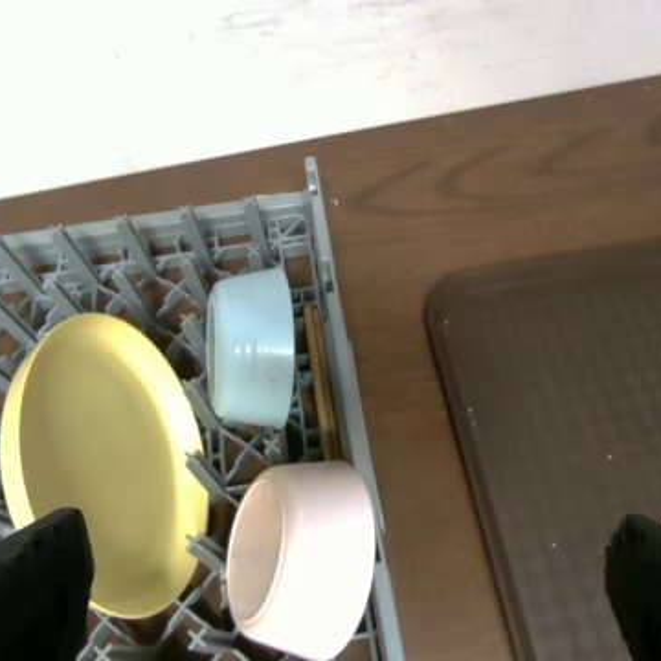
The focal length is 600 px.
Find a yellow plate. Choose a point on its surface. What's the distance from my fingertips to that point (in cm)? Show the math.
Where the fingertips would meet: at (345, 542), depth: about 9.5 cm
Yellow plate: at (100, 432), depth: about 38.2 cm
Ahead = object depth - fingertip depth = 38.2 - 9.5 = 28.7 cm
Right of the fingertips: about -16.1 cm
Down from the fingertips: about 3.1 cm
Total distance = sqrt(ahead^2 + right^2 + down^2) = sqrt(28.7^2 + (-16.1)^2 + 3.1^2) = 33.1 cm
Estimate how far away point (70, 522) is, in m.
0.090
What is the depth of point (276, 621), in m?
0.322
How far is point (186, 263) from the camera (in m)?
0.521
